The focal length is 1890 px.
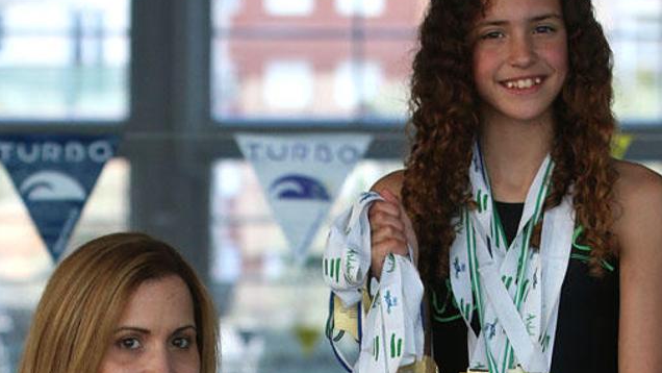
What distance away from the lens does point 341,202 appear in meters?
10.2

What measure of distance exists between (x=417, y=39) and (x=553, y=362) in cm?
66

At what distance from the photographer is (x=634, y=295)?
3.25 metres

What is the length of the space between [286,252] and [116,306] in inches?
293

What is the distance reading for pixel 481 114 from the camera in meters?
3.39

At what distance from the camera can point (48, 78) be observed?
390 inches

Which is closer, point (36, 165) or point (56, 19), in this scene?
point (36, 165)

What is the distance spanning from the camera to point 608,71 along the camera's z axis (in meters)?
3.37

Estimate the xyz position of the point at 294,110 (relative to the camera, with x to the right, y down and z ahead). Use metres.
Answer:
(-0.19, -0.39, 9.87)

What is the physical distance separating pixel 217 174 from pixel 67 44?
3.54ft

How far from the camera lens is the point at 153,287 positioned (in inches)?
112

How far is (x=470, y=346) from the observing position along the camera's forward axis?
10.8 feet

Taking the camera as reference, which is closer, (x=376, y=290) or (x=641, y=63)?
(x=376, y=290)

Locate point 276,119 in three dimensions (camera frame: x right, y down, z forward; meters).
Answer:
(-0.29, -0.35, 9.87)

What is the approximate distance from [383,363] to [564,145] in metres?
0.60

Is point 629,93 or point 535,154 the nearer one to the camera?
point 535,154

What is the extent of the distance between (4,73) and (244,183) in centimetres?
138

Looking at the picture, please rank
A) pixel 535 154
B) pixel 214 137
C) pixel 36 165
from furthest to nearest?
pixel 214 137
pixel 36 165
pixel 535 154

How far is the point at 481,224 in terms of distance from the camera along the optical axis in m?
3.35

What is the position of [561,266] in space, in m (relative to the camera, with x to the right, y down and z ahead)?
(0.40, 0.14, 3.26)

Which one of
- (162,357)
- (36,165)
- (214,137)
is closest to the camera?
(162,357)

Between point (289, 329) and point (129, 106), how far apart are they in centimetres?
161

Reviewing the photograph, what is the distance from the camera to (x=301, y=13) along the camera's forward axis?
9.97 metres
